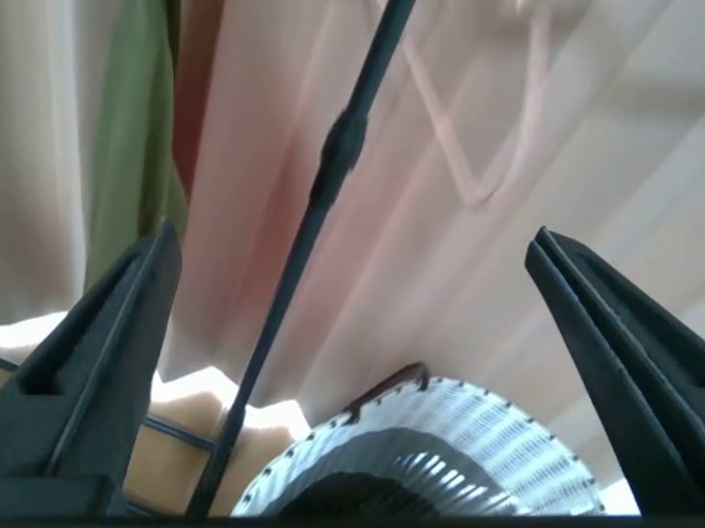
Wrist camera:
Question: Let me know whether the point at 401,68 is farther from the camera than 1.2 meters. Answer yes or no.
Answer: No

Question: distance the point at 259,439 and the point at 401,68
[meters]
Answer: 0.755 meters

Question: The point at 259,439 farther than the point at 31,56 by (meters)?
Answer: 0.380 meters

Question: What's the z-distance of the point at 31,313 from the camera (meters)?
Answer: 0.973 meters

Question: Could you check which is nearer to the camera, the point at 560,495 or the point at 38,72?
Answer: The point at 38,72

